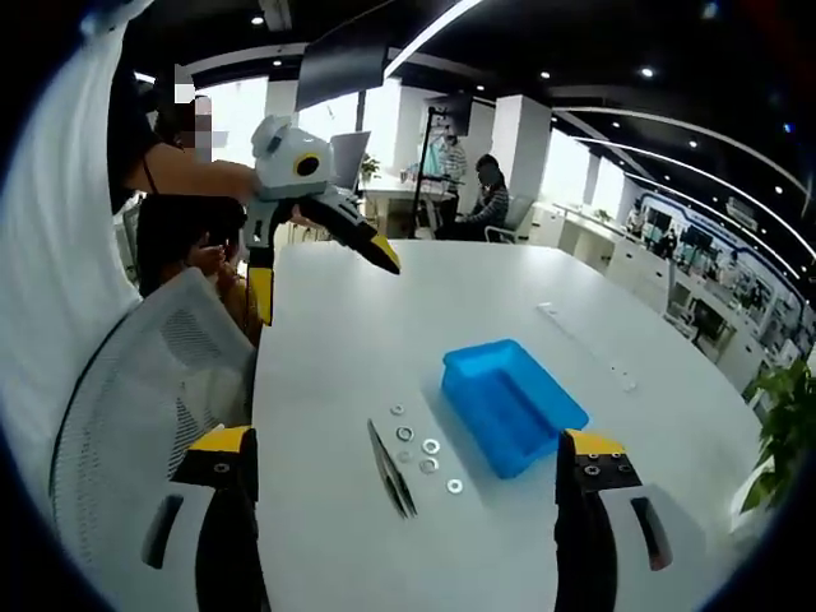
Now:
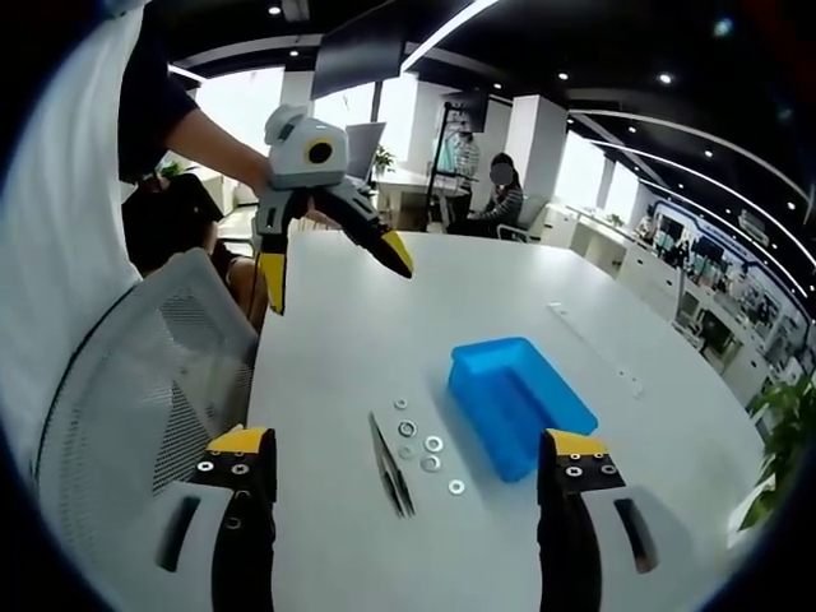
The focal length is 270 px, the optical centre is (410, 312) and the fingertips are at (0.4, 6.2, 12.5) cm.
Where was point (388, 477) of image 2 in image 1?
[390, 481]
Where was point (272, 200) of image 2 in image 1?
[258, 212]
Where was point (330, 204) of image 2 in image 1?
[316, 210]
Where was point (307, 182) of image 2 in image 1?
[294, 194]
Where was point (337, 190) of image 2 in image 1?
[323, 198]
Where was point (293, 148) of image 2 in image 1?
[281, 161]
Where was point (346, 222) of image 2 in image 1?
[332, 227]
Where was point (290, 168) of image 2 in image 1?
[277, 181]
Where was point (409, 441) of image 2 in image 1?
[408, 445]
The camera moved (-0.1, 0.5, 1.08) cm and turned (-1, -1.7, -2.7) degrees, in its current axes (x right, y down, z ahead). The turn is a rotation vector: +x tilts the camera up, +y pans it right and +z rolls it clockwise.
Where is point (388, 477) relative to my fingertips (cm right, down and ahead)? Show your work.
Match in image 1: (390, 481)
Lens distortion: too large to triangulate
Depth ≈ 21.7 cm
Right of the camera ≈ -2.0 cm
Down from the camera ≈ 15.5 cm
From the fingertips = (right, down, depth) - fingertips = (-2.0, 15.5, 21.7) - (0.4, 6.2, 12.5) = (-2.4, 9.3, 9.2) cm
Would the fingertips close on that exact spot? no
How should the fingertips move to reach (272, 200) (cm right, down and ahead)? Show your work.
Match in image 1: (258, 212)
Lens distortion: too large to triangulate
Depth ≈ 21.7 cm
Right of the camera ≈ -13.2 cm
Down from the camera ≈ -10.6 cm
From the fingertips = (right, down, depth) - fingertips = (-13.2, -10.6, 21.7) - (0.4, 6.2, 12.5) = (-13.6, -16.8, 9.2) cm
Would the fingertips close on that exact spot? no
